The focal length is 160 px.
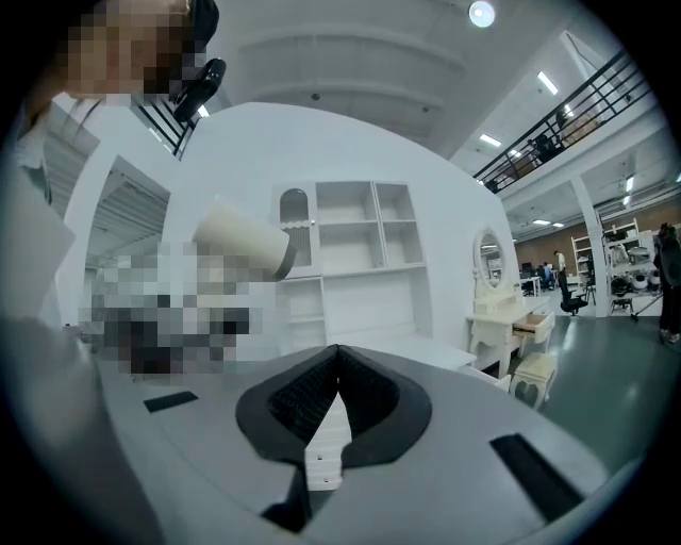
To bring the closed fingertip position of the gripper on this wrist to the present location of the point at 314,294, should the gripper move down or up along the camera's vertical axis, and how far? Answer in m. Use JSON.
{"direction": "down", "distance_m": 0.121}

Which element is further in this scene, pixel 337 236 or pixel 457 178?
pixel 457 178

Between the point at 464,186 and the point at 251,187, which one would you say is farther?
the point at 464,186

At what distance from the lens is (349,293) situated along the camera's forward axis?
3.947ft

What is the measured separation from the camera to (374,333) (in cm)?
116.6

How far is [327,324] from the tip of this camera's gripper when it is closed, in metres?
0.85

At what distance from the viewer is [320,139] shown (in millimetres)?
1298

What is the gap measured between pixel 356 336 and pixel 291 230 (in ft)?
2.92

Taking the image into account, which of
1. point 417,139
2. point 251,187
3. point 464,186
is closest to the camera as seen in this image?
point 251,187

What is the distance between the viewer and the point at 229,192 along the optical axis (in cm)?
118.0

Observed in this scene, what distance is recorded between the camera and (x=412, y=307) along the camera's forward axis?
122.5 cm

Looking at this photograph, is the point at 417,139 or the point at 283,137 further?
the point at 417,139

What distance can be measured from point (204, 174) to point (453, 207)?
254.8cm

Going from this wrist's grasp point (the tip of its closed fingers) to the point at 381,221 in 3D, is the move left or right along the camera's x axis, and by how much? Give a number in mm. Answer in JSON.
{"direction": "right", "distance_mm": 288}

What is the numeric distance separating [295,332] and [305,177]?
48.78 inches

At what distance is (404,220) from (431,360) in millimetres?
877

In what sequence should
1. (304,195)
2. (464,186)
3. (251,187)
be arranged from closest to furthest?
(304,195) < (251,187) < (464,186)

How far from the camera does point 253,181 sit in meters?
1.20

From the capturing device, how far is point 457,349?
734mm

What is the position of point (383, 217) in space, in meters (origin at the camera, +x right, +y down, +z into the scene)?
(0.376, -0.442, 1.301)

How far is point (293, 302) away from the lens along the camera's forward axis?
1.10m

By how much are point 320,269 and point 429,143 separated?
18.335 feet

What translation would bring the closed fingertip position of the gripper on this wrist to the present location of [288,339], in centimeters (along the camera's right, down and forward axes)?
(-32.7, 40.8, 88.7)

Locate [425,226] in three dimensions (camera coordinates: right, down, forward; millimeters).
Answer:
(766, -389, 1310)

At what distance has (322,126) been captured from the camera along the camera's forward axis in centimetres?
132.8

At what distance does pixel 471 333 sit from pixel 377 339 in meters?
0.94

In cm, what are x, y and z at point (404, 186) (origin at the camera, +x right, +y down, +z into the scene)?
(50.5, -63.9, 110.8)
